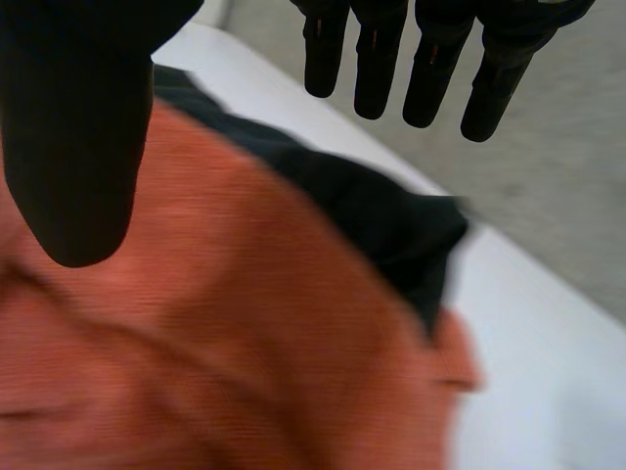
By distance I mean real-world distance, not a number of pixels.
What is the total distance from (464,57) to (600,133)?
24.2 cm

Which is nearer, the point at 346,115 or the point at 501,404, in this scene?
the point at 501,404

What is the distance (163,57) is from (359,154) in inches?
13.68

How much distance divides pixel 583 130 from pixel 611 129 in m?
0.034

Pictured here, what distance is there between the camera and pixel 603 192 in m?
0.572

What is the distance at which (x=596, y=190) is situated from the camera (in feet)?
1.894

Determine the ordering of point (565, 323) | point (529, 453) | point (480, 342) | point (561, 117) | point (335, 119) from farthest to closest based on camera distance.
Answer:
point (335, 119)
point (561, 117)
point (565, 323)
point (480, 342)
point (529, 453)

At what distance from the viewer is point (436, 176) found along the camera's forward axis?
721 mm

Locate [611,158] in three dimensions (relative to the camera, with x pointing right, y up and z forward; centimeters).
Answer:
(44.1, 10.8, 55.7)

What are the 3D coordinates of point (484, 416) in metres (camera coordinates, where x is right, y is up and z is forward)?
(0.134, -0.141, 0.292)

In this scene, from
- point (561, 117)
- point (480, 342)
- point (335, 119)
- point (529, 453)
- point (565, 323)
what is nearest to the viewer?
point (529, 453)

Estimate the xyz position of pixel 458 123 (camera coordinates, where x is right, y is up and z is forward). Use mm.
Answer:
(264, 192, 682)

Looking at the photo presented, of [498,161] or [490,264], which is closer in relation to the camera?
[490,264]

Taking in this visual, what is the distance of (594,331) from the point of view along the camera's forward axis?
0.487 metres

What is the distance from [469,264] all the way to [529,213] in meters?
0.241

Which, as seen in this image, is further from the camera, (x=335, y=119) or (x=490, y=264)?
(x=335, y=119)

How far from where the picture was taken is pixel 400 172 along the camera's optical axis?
2.210 ft

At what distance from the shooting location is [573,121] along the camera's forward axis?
57.6 cm

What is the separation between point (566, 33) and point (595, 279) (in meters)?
0.375

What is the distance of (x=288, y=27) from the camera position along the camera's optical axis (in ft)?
2.823

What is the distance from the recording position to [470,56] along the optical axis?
644mm

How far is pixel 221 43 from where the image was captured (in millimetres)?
779

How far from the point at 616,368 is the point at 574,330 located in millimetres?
54
